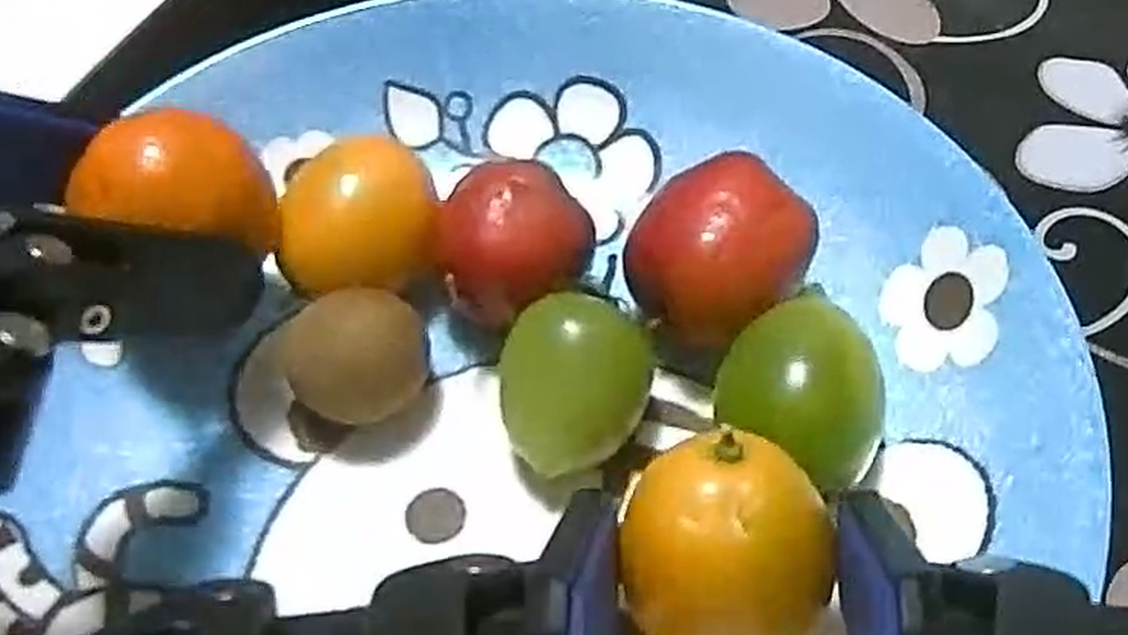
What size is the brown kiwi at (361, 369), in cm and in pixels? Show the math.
Real size ≈ 2.6 cm
Opposite edges: (311, 300), (397, 418)
Size in the image = √((397 - 311)² + (418 - 300)²) = 146 px
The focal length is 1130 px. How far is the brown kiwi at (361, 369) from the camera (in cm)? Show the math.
Distance from the camera = focal length · real size / size in the image = 1130 · 2.6 / 146 = 20.1 cm
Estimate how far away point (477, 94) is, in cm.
24.2
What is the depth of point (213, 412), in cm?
19.9
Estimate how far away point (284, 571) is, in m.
0.180
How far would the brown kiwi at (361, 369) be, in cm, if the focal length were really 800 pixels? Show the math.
Distance from the camera = focal length · real size / size in the image = 800 · 2.6 / 146 = 14.2 cm
